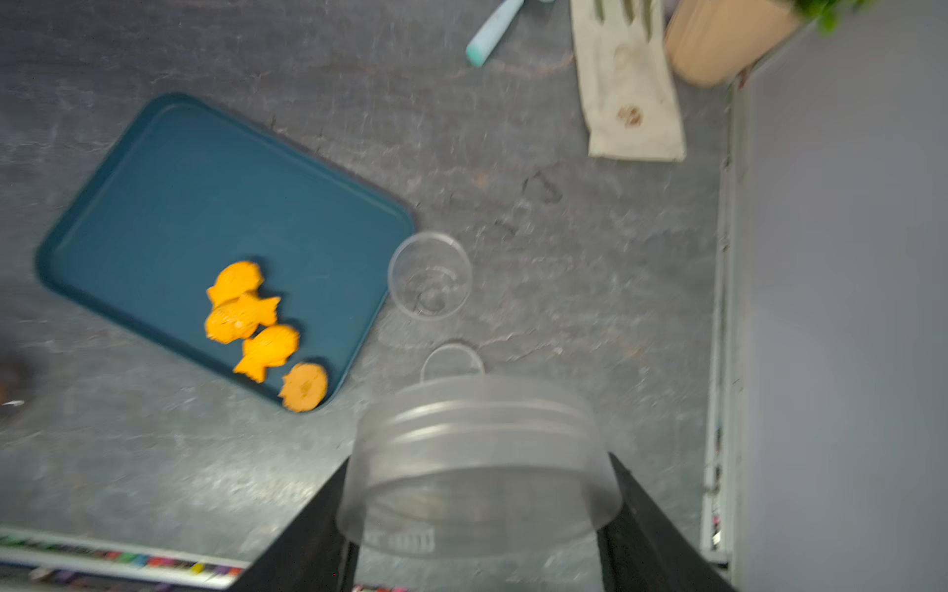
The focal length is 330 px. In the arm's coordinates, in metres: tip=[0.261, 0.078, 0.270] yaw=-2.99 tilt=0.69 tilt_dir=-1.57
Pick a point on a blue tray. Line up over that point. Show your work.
Blue tray: pixel (199, 196)
Where the gripper would land: (448, 396)
Offset right in the picture: about -0.266 m
Offset up in the picture: about 0.190 m
Picture right, in the arm's axes = (cos(yaw), sin(yaw)) = (cos(-2.99), sin(-2.99)) = (-0.989, -0.151)
Picture up, in the arm's axes = (-sin(yaw), cos(yaw)) = (0.151, -0.989)
Move = offset right * picture right + offset up * picture up = -0.266 * (-0.989, -0.151) + 0.190 * (0.151, -0.989) = (0.292, -0.148) m
New position = tip + move = (0.261, 0.078) + (0.292, -0.148) = (0.553, -0.070) m
Distance to move = sqrt(0.292^2 + (-0.148)^2) = 0.327 m
Lined up already (within 0.02 m)? 0.327 >= 0.02, so no
